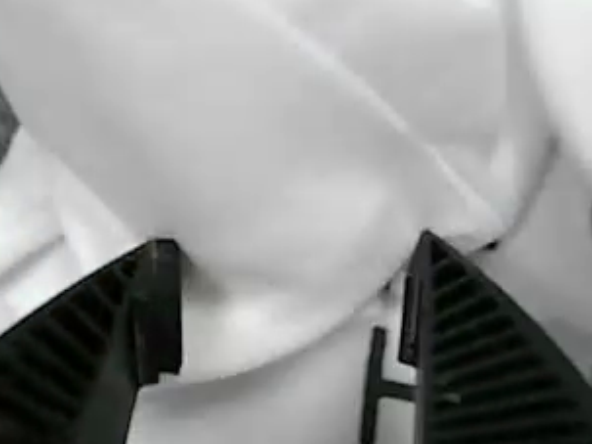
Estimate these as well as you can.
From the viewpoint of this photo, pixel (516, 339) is 4.3 inches away.
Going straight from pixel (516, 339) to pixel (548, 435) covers 0.6 inches.
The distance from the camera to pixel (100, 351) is 4.3 inches.
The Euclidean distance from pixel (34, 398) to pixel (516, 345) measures 2.2 inches.
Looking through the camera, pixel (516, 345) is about 4.3 inches away.
